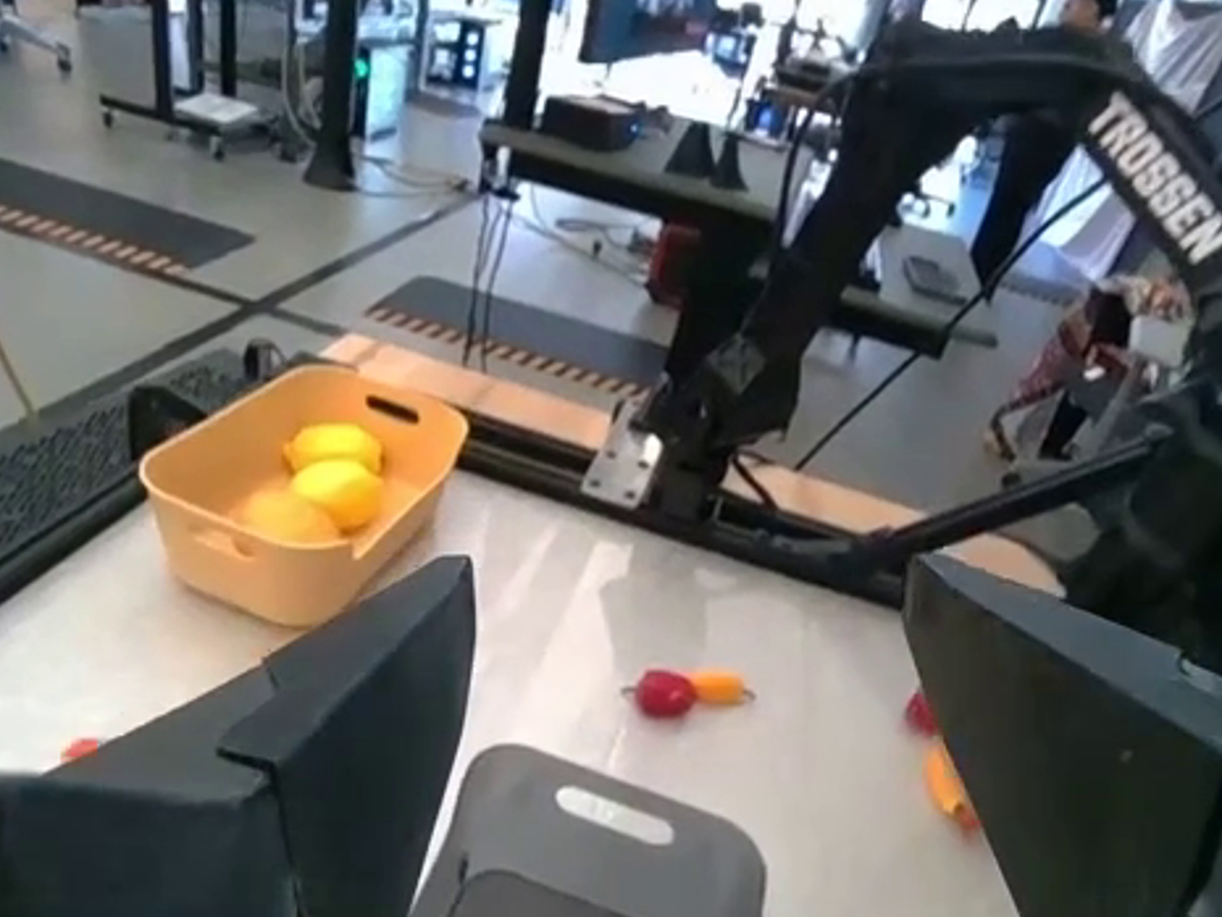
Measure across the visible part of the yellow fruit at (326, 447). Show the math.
Physical size ≈ 7.3 cm
Edges: (285, 446), (382, 449)
Size in the image = √((382 - 285)² + (449 - 446)²) = 97 px
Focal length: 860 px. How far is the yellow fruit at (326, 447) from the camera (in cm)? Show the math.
Depth = focal length × physical size / size in the image = 860 × 7.3 / 97 = 64.7 cm
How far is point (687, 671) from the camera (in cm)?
57.3
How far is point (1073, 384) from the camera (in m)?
3.156
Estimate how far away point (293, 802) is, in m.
0.061
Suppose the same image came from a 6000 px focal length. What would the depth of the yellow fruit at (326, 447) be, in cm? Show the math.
Depth = focal length × physical size / size in the image = 6000 × 7.3 / 97 = 451.5 cm
